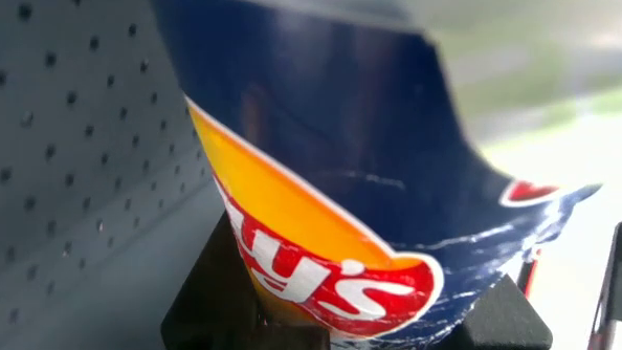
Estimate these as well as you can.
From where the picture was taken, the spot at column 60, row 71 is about 18.6 cm away.
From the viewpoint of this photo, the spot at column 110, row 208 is 25.4 cm away.
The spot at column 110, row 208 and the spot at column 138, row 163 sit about 3.9 cm from each other.
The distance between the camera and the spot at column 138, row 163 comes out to 25.9 cm.
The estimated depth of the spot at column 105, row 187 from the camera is 24.3 cm.
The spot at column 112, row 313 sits 24.8 cm from the camera.
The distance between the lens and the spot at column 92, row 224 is 24.7 cm.
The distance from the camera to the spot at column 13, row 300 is 22.0 cm.
